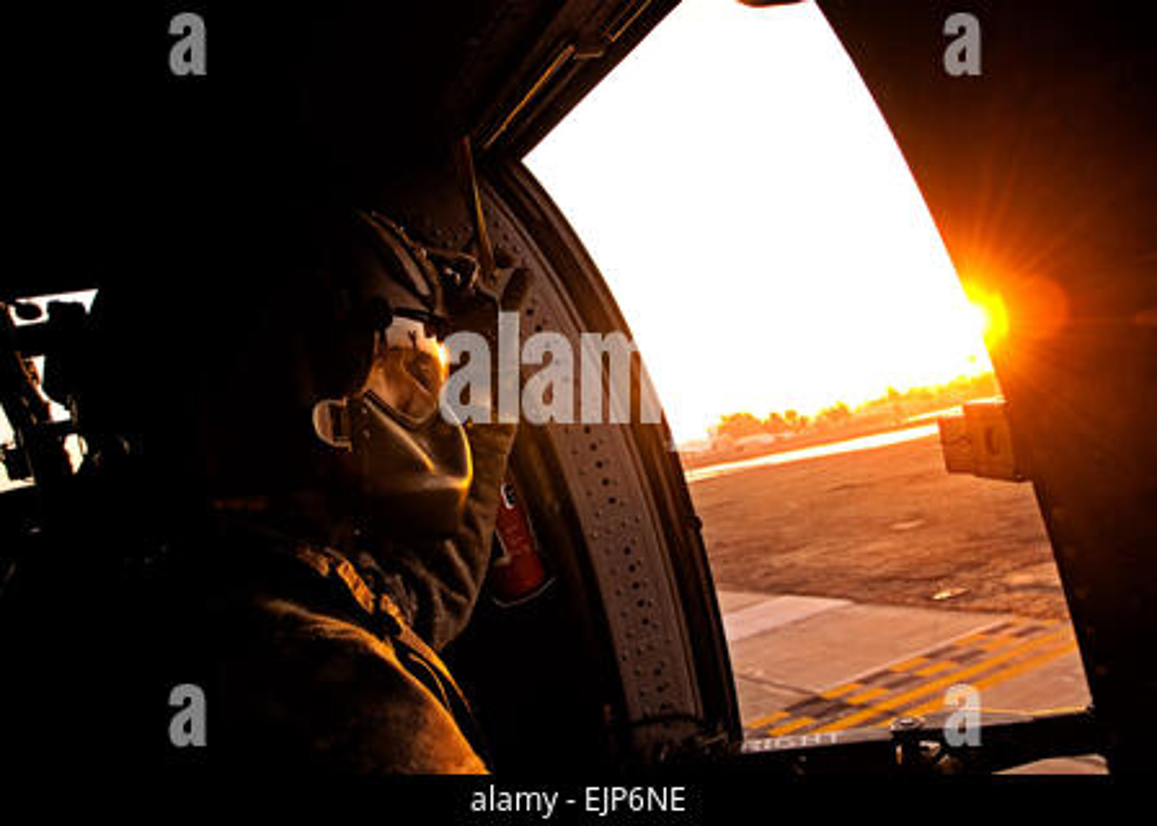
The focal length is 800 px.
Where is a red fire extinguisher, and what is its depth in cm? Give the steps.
Pixel: (515, 553)
Edges: (507, 473), (520, 602)
Size in the image = √((520 - 507)² + (602 - 473)²) = 130 px
True size ≈ 20.0 cm
Depth = focal length · true size / size in the image = 800 · 20.0 / 130 = 123.1 cm
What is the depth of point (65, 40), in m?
0.81
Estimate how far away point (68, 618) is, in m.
0.59
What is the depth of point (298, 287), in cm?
77.3
